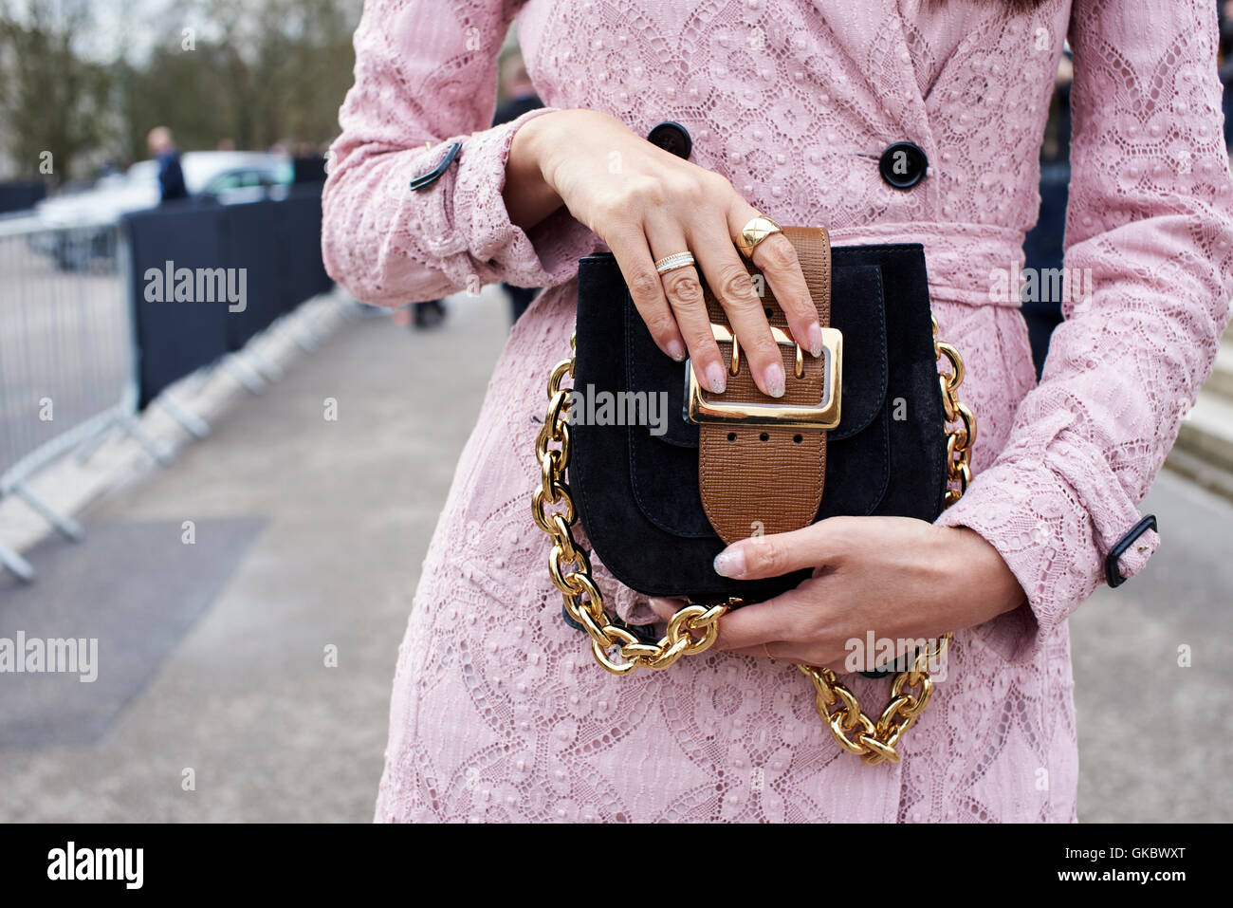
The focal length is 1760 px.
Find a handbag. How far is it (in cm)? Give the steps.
Position in the image: (750, 456)
Opposite edges: (550, 575), (942, 342)
Apparent size = √((942 − 550)² + (575 − 342)²) = 456 px
Physical size ≈ 25.1 cm
Distance = focal length × physical size / apparent size = 1760 × 25.1 / 456 = 96.9 cm
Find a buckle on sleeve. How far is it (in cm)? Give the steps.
Position in the image: (1122, 549)
Opposite edges: (1106, 580), (1148, 514)
Apparent size = √((1148 − 1106)² + (580 − 514)²) = 78 px
Physical size ≈ 4.3 cm
Distance = focal length × physical size / apparent size = 1760 × 4.3 / 78 = 97.0 cm
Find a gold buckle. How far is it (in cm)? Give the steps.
Position in the image: (775, 410)
Opposite edges: (687, 398), (842, 380)
Apparent size = √((842 − 687)² + (398 − 380)²) = 156 px
Physical size ≈ 8.5 cm
Distance = focal length × physical size / apparent size = 1760 × 8.5 / 156 = 95.9 cm
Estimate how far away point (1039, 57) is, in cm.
102.7
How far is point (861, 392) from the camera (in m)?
0.97
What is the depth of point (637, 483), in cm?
97.6
